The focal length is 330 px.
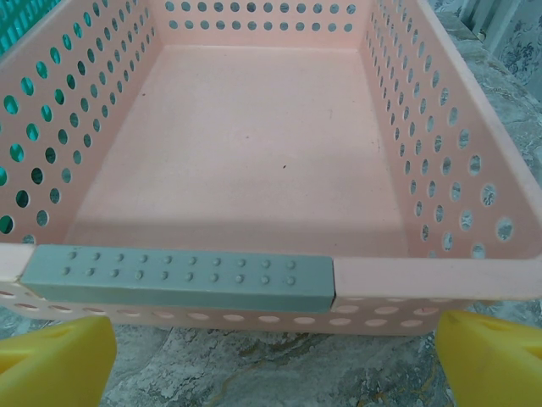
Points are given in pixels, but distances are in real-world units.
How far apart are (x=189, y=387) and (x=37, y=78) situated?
0.535 feet

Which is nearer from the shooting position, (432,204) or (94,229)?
(432,204)

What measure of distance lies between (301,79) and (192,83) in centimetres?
9.3

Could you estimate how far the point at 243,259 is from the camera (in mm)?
83

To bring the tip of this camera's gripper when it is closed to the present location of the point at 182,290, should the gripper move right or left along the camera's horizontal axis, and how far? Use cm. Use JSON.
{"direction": "left", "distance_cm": 2.3}

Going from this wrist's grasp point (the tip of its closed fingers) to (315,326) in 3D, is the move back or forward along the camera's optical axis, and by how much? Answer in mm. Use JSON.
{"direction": "forward", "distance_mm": 41}

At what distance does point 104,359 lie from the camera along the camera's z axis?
0.090 metres

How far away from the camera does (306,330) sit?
0.472 ft

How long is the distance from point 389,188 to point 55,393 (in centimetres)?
18.8

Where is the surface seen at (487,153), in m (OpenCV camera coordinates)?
(0.080, -0.019, 0.122)

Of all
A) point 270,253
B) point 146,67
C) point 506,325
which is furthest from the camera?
point 146,67

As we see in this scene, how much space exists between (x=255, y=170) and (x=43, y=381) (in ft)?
0.536

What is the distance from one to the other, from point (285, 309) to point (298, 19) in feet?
0.940

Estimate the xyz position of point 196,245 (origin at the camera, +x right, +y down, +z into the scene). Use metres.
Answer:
(-0.042, 0.023, 0.180)

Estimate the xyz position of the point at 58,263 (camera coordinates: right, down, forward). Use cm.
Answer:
(-5.4, 1.5, 8.3)

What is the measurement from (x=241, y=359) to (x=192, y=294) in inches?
3.19

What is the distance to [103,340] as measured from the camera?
89 mm

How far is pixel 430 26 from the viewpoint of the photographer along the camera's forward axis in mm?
176

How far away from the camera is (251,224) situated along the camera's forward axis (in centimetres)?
19.0

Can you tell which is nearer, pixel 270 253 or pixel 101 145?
pixel 270 253

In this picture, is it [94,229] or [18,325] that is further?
[94,229]

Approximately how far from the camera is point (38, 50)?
0.163 m

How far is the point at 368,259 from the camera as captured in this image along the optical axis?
84mm

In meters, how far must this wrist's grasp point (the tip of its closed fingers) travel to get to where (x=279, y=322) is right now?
0.039

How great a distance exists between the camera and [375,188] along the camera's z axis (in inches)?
8.12

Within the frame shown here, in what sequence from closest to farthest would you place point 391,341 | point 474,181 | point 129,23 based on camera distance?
point 474,181 → point 391,341 → point 129,23

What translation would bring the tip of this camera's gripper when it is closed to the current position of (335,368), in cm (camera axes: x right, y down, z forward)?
(2.7, 3.7, 5.1)
